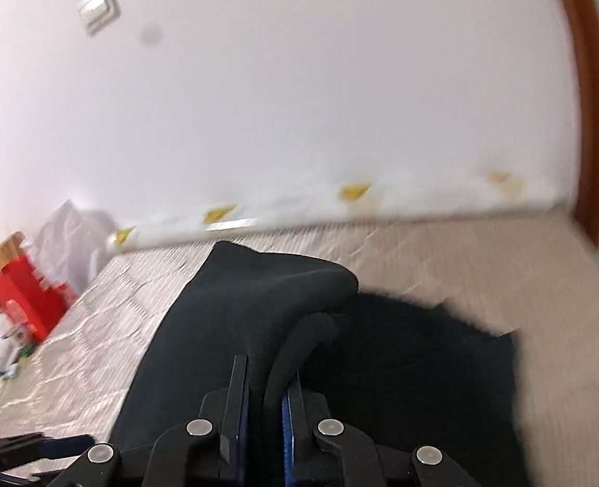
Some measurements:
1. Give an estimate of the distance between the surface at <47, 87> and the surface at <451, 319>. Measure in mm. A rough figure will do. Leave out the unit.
865
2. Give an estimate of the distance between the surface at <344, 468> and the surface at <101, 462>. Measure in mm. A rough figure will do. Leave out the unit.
56
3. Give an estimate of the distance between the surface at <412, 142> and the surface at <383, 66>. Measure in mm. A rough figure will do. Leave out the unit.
130
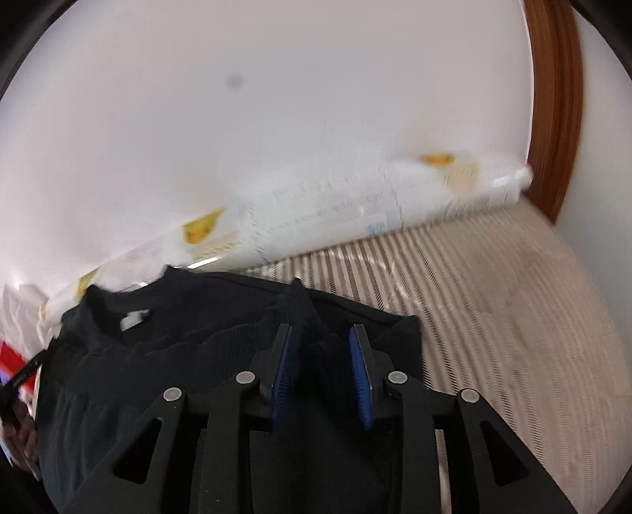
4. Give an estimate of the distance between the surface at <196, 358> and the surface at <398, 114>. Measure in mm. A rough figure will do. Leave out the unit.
284
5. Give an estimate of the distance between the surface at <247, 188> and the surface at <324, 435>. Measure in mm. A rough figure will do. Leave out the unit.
232
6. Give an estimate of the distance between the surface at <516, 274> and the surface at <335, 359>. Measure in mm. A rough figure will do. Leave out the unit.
164
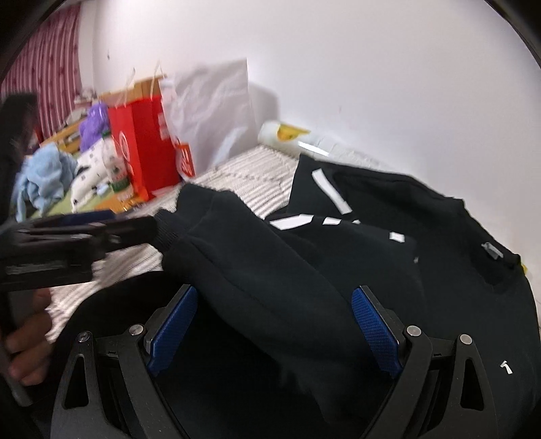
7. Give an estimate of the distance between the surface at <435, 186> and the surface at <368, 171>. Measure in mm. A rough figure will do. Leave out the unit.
130
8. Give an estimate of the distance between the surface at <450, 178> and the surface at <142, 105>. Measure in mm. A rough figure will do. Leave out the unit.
620
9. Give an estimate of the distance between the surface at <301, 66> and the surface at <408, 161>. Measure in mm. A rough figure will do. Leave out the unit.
249
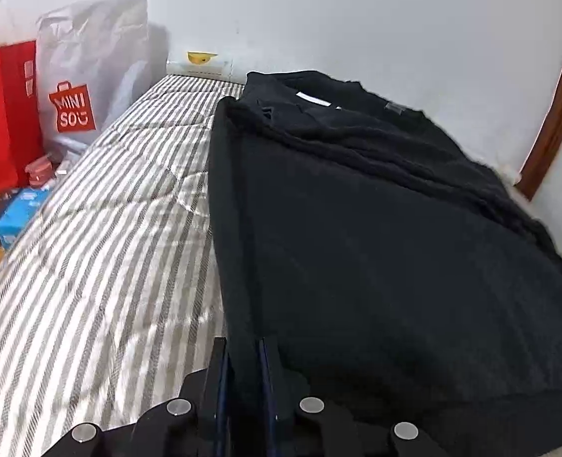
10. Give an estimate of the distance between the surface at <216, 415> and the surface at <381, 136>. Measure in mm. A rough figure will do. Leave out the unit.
389
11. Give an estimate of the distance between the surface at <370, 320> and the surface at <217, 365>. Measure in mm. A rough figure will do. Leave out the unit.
90
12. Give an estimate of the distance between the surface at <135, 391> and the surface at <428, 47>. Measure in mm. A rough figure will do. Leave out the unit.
759
